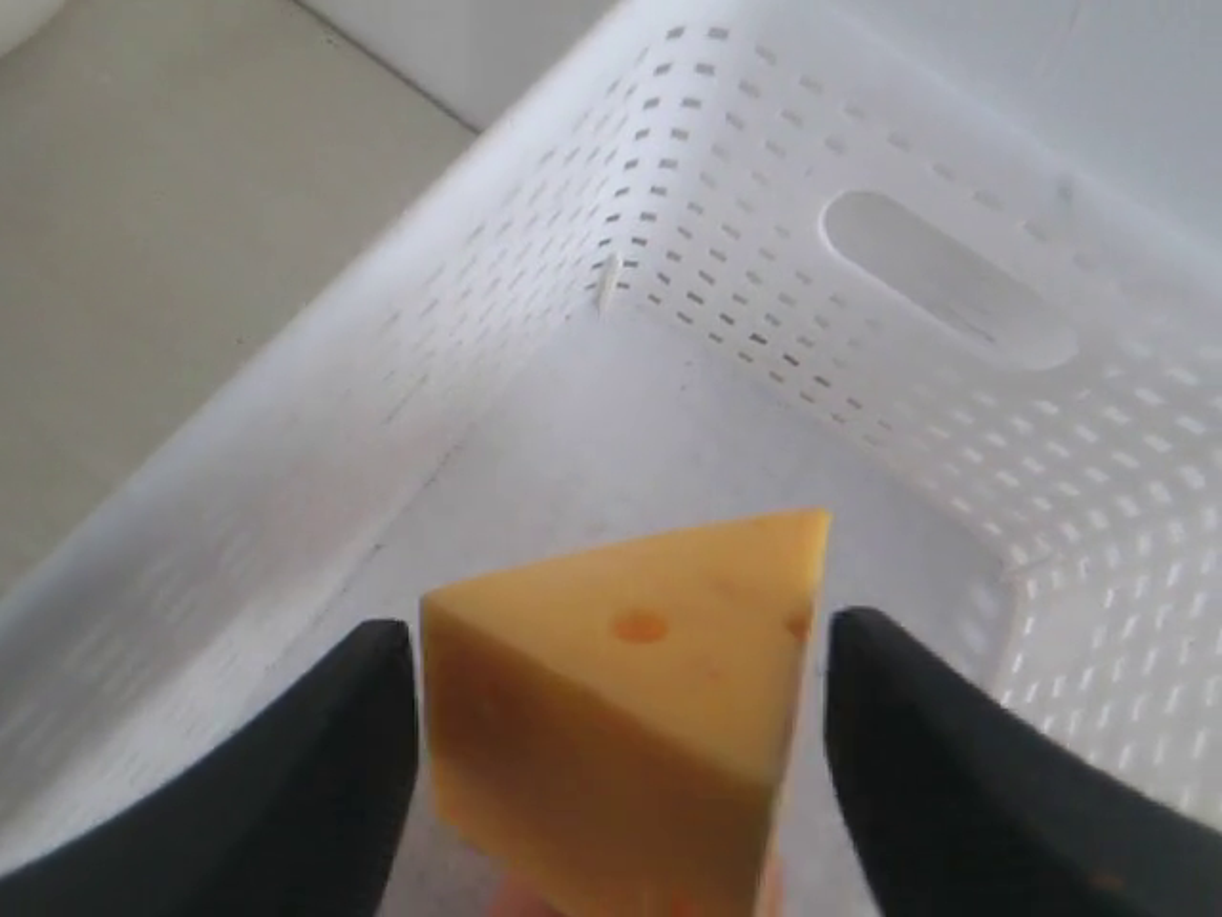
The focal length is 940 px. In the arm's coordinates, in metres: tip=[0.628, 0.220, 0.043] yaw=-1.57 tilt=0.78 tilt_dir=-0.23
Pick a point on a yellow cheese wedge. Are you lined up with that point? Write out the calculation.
Yellow cheese wedge: pixel (631, 709)
Going straight down, the gripper lands at: (619, 685)
Error right in the picture ≈ -0.004 m
Error up in the picture ≈ -0.005 m
Picture right, in the arm's axes = (cos(yaw), sin(yaw)) = (cos(-1.57), sin(-1.57)) = (0.001, -1.000)
Picture up, in the arm's axes = (-sin(yaw), cos(yaw)) = (1.000, 0.001)
Move = error right * picture right + error up * picture up = -0.004 * (0.001, -1.000) + (-0.005) * (1.000, 0.001) = (-0.005, 0.004) m
New position = tip + move = (0.628, 0.220) + (-0.005, 0.004) = (0.623, 0.224) m
Distance to move = sqrt((-0.005)^2 + 0.004^2) = 0.006 m
Lined up (within 0.02 m)? 0.006 < 0.02, so yes
